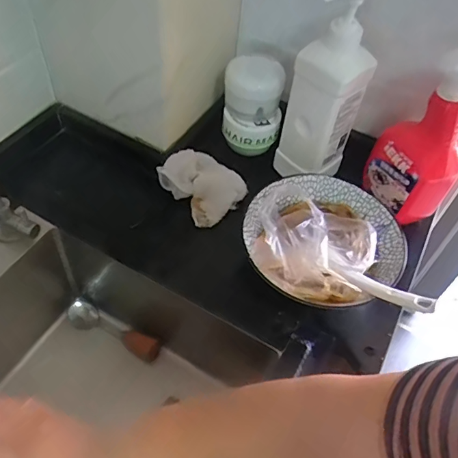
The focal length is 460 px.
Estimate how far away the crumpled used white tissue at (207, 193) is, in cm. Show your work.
Opposite edges: (171, 154), (224, 216)
Physical span ≈ 11.9 cm
Span in the image = sqrt((224 - 171)^2 + (216 - 154)^2) = 82 px
Depth = focal length * physical span / span in the image = 460 * 11.9 / 82 = 66.8 cm
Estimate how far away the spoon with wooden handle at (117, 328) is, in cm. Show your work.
Opposite edges: (68, 307), (157, 356)
Physical span ≈ 15.7 cm
Span in the image = sqrt((157 - 68)^2 + (356 - 307)^2) = 102 px
Depth = focal length * physical span / span in the image = 460 * 15.7 / 102 = 70.8 cm
